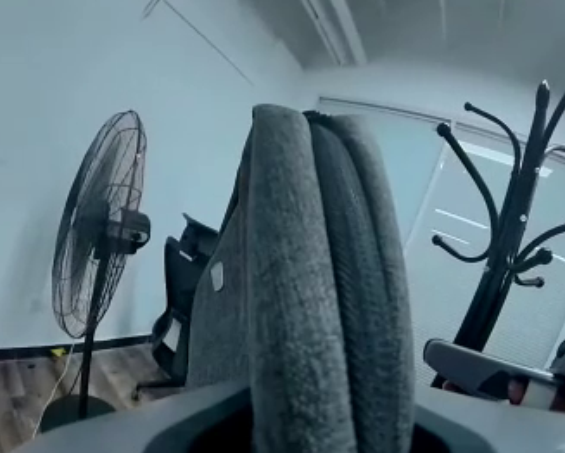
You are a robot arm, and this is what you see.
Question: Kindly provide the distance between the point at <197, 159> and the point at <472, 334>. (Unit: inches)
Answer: 65.7 in.

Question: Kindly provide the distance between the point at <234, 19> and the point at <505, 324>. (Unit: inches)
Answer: 97.9 in.

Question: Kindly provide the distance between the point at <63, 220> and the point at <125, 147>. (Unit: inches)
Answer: 13.1 in.

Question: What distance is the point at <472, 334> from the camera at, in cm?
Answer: 32.5 cm.

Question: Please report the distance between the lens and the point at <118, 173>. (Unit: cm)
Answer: 77.6 cm.

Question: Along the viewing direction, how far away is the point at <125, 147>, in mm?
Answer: 762 mm.

